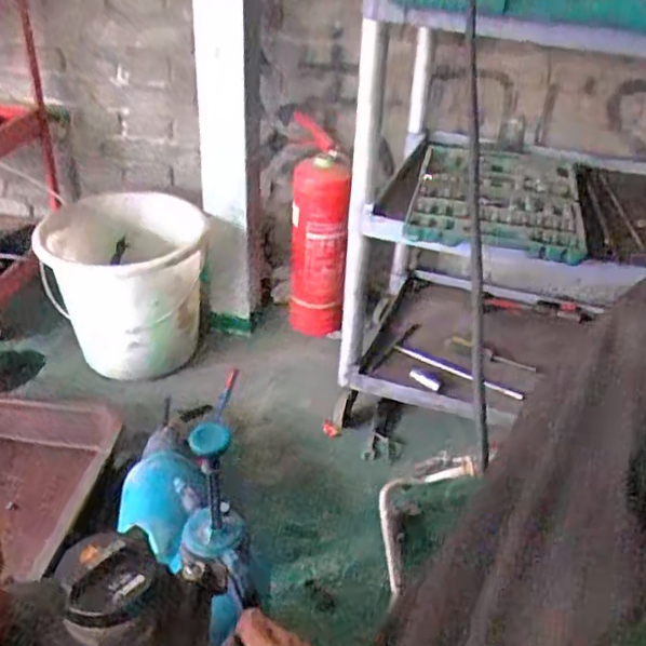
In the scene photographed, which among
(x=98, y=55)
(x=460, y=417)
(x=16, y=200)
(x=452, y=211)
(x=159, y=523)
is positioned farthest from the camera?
(x=16, y=200)

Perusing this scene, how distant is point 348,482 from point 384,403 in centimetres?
17.3

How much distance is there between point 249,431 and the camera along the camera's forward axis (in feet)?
4.446

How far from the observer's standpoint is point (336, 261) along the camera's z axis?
1593mm

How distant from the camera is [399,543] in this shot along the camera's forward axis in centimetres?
112.2

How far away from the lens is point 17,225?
5.899 ft

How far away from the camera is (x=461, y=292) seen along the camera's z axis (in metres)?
1.893

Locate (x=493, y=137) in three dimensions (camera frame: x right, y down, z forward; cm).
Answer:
(43.2, -47.0, 172.2)

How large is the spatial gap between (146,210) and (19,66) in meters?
0.434

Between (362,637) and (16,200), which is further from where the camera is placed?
(16,200)

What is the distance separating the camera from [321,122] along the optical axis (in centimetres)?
174.0

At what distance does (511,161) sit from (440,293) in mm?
516

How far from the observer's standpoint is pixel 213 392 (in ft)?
4.936

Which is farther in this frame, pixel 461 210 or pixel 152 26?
pixel 152 26

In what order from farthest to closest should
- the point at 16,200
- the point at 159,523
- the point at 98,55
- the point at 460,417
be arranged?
the point at 16,200 → the point at 98,55 → the point at 460,417 → the point at 159,523

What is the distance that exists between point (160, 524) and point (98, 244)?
76.6 cm

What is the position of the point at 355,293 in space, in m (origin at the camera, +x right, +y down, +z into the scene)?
(0.063, -0.057, 1.296)

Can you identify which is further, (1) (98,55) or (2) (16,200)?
(2) (16,200)

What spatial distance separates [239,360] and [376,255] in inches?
18.50

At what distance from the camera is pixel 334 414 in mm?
1414

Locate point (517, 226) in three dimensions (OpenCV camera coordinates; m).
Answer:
(0.333, -0.165, 1.157)

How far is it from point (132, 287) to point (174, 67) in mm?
497

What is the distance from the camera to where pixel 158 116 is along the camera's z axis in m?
1.546
